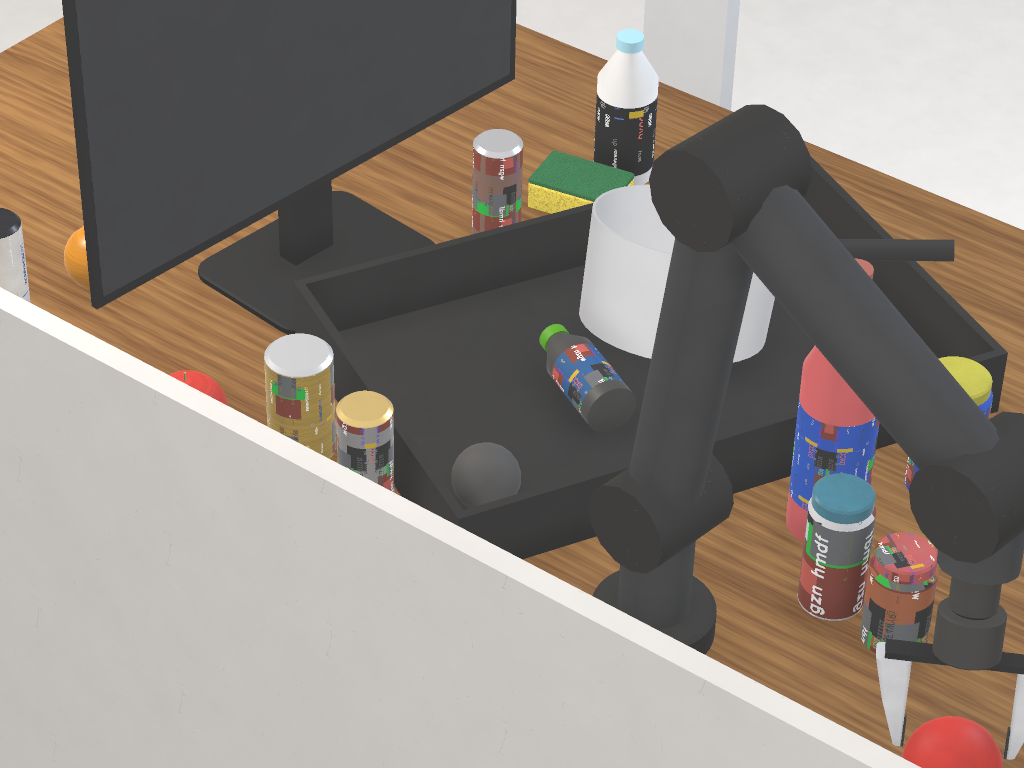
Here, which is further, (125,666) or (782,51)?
(782,51)

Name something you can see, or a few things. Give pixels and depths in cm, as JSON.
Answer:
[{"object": "bottle", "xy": [587, 379], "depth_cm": 265.5}, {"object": "can", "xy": [496, 180], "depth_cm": 283.8}]

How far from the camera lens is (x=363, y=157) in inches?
112.33

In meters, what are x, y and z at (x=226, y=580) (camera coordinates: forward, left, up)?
(2.129, 0.226, -0.156)

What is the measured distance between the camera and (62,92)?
314.1cm

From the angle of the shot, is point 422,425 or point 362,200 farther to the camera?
point 362,200

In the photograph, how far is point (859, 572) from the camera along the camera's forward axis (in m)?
2.43

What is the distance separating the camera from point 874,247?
269.1 centimetres

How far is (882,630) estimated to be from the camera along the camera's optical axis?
7.898ft

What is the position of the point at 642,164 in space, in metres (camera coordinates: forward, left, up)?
(2.997, -0.145, 0.245)

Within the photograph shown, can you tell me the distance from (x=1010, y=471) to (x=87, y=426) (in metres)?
0.73

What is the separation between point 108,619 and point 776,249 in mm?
654

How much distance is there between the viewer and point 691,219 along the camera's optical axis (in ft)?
6.84

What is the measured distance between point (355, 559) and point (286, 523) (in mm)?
68

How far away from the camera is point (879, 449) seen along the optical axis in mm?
2662

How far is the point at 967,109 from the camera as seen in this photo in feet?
15.30

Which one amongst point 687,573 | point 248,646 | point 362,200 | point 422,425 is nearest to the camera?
point 248,646

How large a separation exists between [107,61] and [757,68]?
240.9 cm
